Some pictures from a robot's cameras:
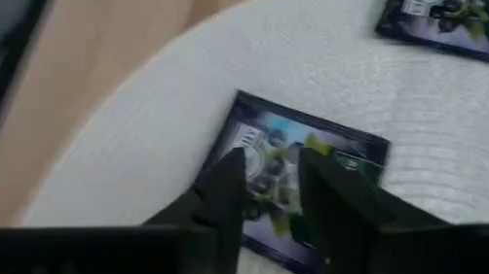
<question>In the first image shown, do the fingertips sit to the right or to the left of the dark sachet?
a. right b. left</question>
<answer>b</answer>
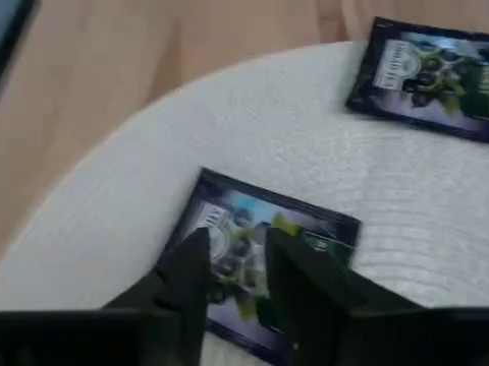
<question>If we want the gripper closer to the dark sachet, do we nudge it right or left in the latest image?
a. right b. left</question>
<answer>a</answer>
